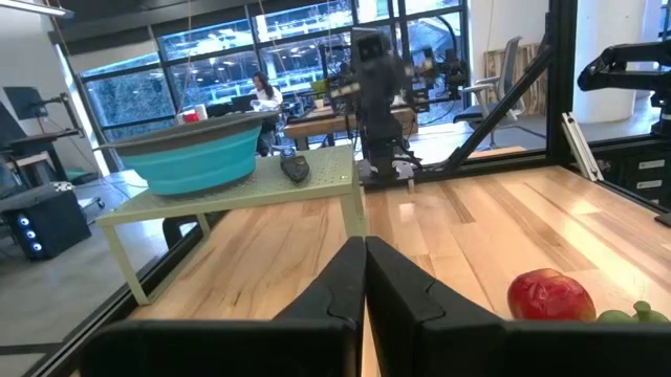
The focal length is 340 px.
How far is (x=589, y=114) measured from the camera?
362.1 centimetres

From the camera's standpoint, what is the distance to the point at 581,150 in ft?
2.081

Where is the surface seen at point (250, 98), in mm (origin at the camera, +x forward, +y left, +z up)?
(4041, 1044, 1110)

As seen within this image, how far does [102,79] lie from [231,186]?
192.82 inches

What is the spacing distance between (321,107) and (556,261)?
2441 mm

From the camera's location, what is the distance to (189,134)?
1.197 ft

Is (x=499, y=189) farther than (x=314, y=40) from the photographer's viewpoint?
No

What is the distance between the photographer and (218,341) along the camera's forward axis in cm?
3.5

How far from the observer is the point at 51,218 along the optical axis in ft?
9.572

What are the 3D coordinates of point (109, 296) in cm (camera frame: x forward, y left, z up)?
(216.4, 146.8, -67.5)

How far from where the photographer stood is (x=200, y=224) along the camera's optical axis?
0.644 meters

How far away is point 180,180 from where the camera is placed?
0.404 meters

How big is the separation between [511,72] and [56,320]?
379.5 centimetres

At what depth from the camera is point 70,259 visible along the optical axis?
110.72 inches

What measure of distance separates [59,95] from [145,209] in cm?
449.4

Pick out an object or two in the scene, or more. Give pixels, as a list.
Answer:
- red apple (550,296)

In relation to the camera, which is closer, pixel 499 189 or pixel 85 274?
pixel 499 189

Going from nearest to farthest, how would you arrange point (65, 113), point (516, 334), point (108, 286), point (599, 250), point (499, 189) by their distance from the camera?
point (516, 334) → point (599, 250) → point (499, 189) → point (108, 286) → point (65, 113)
